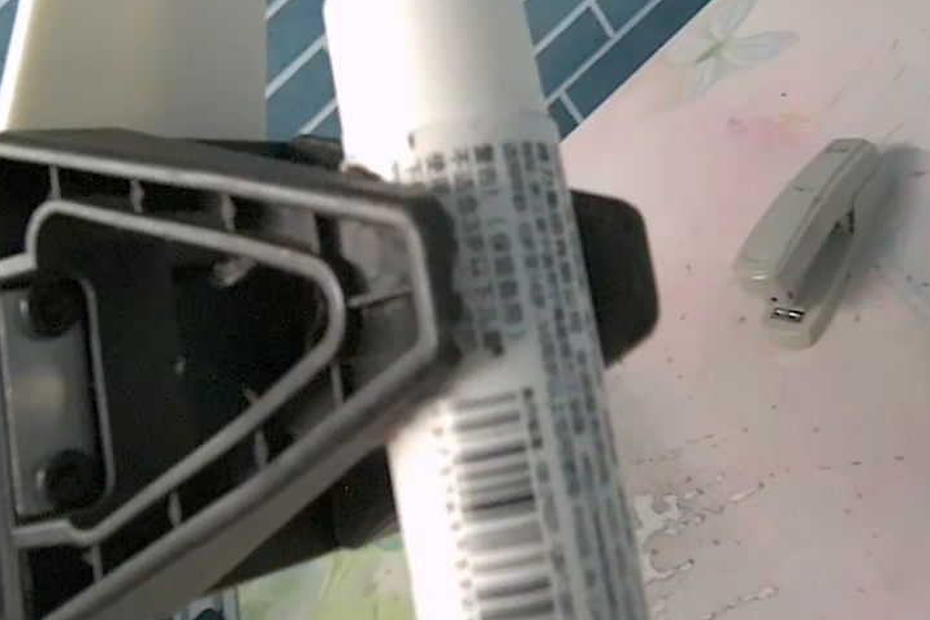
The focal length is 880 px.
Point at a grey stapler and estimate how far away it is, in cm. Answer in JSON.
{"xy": [809, 246], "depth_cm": 41.8}
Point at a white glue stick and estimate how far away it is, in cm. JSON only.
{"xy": [514, 517], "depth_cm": 8.4}
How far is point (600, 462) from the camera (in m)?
0.087
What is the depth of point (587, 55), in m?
0.755
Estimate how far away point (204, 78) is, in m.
0.165
